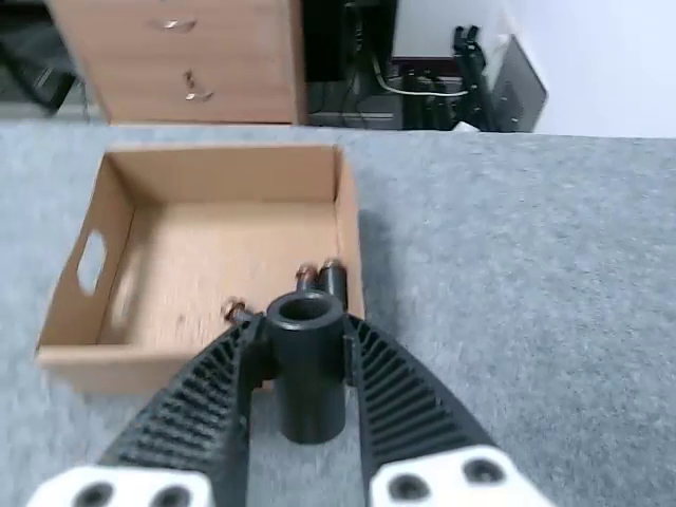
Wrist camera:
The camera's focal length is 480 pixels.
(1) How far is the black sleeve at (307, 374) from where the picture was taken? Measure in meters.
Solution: 0.119
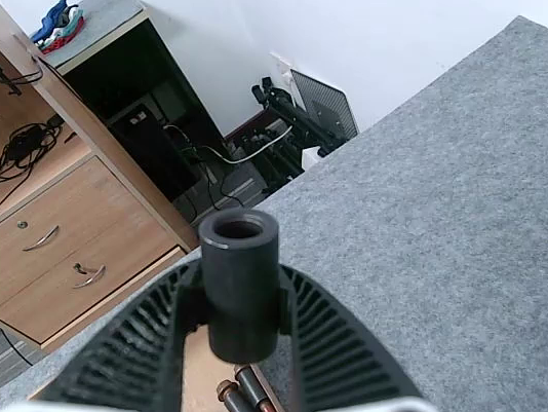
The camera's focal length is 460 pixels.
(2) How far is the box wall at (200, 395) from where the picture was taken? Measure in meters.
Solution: 0.421
